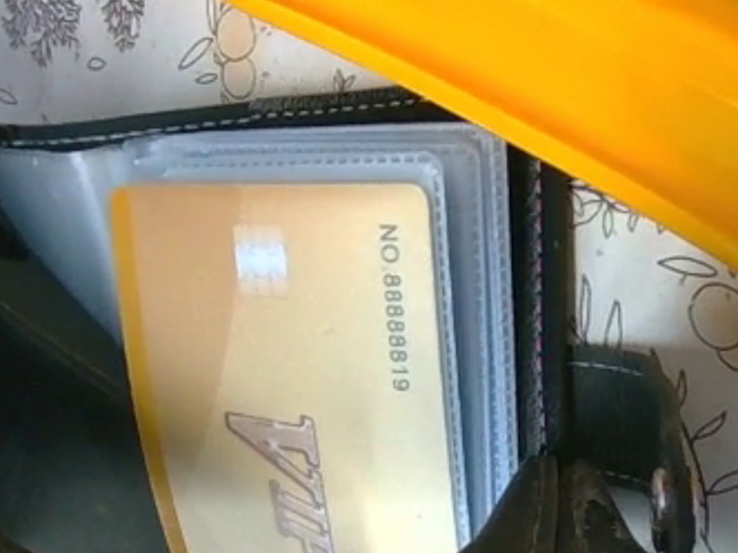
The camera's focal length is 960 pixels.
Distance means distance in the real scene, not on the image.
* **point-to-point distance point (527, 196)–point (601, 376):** 29 mm
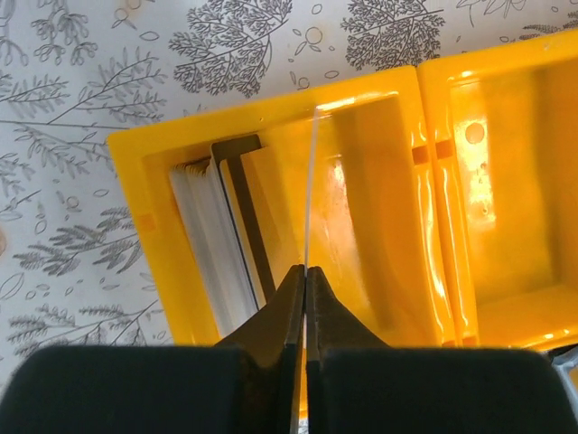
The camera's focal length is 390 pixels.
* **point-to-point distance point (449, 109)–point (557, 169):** 135 mm
